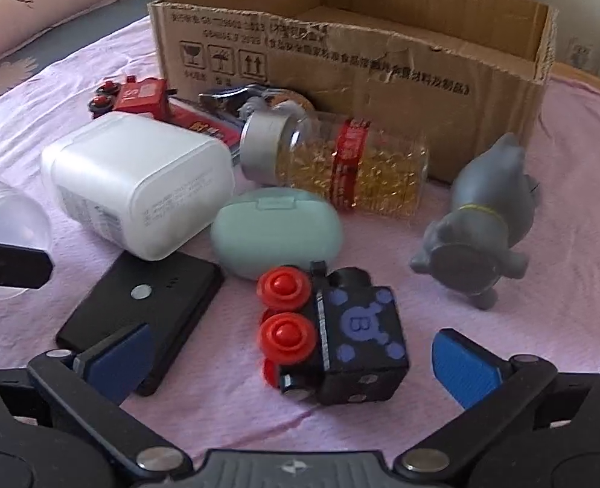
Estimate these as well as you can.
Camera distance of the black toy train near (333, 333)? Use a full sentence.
From the viewpoint of this photo, the black toy train near (333, 333) is 150 mm away.
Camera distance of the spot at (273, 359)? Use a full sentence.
From the viewpoint of this photo, the spot at (273, 359) is 147 mm away.
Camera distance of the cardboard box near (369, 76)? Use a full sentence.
From the viewpoint of this photo, the cardboard box near (369, 76) is 222 mm away.
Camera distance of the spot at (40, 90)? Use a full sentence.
From the viewpoint of this photo, the spot at (40, 90) is 342 mm away.
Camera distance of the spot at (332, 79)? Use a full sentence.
From the viewpoint of this photo, the spot at (332, 79) is 234 mm away.
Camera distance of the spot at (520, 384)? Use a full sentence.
From the viewpoint of this photo, the spot at (520, 384) is 77 mm away.
